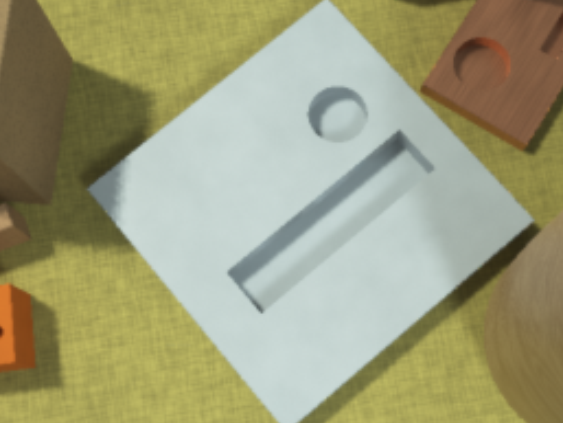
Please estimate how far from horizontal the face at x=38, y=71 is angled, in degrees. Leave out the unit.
90

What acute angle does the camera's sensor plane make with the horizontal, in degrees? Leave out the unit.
14

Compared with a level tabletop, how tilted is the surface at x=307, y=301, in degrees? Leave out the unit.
0

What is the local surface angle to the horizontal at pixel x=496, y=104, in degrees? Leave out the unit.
0

